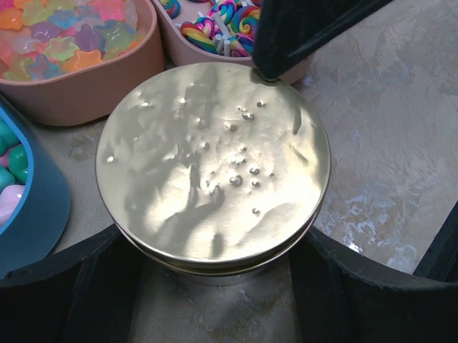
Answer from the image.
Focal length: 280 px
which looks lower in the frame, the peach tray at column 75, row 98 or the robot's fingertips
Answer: The robot's fingertips.
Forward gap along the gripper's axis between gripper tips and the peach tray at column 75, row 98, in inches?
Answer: 2.1 inches.
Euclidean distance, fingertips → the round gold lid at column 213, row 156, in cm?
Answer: 6.2 centimetres.
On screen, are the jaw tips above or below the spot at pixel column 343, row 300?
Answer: Above.
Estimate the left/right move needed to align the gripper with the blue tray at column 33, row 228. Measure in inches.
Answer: 3.0 inches left.
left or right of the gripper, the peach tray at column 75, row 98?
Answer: Left.
